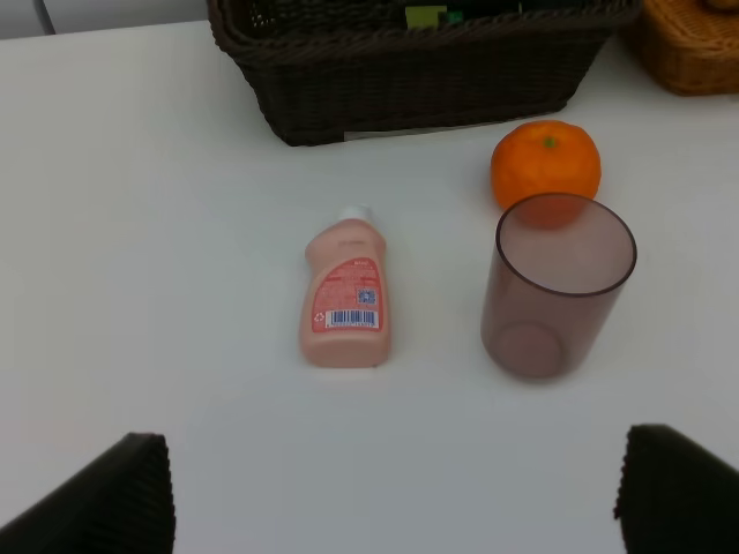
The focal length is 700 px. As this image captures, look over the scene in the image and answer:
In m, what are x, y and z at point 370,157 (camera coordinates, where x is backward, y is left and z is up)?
(-0.528, 0.004, 0.094)

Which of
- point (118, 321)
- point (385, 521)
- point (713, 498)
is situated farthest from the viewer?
point (118, 321)

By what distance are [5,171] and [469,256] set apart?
0.338 m

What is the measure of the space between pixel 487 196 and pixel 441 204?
35 millimetres

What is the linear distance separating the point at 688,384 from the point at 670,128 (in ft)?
0.764

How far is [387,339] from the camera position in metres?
0.407

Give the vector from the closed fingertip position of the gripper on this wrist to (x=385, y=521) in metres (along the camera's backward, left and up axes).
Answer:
(-0.241, -0.001, -0.094)

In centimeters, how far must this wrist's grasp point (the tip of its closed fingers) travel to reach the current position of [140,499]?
4.3

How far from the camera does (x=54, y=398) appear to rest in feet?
1.320

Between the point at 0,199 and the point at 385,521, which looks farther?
the point at 0,199

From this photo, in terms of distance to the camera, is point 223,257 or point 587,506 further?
point 223,257

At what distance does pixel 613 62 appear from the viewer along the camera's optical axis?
0.604 meters

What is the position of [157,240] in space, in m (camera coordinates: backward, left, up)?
(-0.474, 0.147, 0.028)

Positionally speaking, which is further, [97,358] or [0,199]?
[0,199]

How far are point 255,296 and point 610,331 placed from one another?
0.224 metres

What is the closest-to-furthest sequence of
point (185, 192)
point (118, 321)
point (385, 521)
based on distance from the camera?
point (385, 521), point (118, 321), point (185, 192)

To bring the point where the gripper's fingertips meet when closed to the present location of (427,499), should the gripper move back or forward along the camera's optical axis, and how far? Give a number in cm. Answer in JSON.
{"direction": "forward", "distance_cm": 24.8}

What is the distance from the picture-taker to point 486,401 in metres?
0.408

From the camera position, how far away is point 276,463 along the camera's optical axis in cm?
38.2

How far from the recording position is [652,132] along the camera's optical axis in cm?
55.1

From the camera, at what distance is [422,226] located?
1.601 feet

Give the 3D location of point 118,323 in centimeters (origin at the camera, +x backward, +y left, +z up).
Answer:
(-43.4, 15.9, -2.6)

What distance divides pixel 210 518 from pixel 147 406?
0.255ft

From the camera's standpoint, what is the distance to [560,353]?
0.381 m

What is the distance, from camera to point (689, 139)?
54.7 cm

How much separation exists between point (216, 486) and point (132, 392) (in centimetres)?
7.8

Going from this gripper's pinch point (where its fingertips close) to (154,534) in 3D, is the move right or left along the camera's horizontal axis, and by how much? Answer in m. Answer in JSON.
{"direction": "left", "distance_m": 0.039}
